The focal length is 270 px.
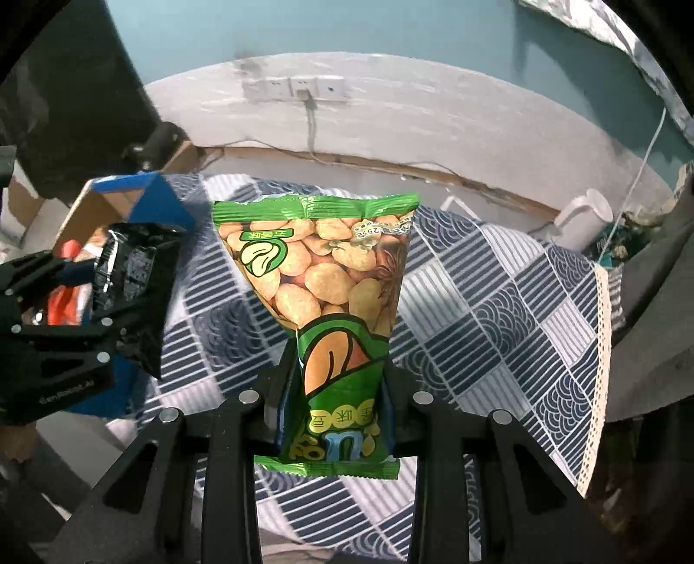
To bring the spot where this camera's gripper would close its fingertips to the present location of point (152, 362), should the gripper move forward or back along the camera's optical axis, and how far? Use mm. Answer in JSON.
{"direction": "forward", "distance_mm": 23}

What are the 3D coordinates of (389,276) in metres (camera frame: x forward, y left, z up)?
(0.082, -0.017, 0.001)

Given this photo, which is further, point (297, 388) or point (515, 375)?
point (515, 375)

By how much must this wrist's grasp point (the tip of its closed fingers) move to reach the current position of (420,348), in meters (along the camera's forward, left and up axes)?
(0.147, -0.091, -0.037)

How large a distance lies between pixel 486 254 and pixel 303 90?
706 mm

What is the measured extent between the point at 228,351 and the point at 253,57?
799 mm

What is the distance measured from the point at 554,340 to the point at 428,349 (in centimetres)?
17.7

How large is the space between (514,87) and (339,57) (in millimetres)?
461

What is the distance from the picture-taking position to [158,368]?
15.9 cm

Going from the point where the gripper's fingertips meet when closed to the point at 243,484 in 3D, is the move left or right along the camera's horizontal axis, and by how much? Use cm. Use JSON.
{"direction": "left", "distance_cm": 2.1}

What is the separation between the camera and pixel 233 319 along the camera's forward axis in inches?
11.37

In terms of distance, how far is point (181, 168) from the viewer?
0.923 metres

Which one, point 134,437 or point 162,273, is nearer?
point 162,273

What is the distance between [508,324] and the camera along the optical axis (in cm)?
27.0

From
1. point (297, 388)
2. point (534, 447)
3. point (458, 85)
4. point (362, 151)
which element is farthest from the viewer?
point (362, 151)

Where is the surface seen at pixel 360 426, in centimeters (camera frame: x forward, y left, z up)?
(8.1, -0.8, -4.9)

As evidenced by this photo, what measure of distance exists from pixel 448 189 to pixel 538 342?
2.248ft

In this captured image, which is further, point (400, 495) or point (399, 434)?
point (400, 495)

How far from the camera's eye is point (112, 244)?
0.140 metres

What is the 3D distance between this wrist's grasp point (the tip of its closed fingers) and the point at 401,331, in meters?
0.171

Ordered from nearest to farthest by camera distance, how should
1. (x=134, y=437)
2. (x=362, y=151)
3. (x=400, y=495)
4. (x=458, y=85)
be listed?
(x=400, y=495) < (x=134, y=437) < (x=458, y=85) < (x=362, y=151)

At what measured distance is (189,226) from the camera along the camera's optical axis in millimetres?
344

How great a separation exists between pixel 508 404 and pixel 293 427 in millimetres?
277

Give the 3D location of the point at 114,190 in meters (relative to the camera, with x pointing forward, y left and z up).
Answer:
(0.309, 0.365, 0.149)

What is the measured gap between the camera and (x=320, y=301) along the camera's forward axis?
0.076m

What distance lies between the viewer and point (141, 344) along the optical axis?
0.460ft

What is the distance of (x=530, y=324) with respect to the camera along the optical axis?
26.5cm
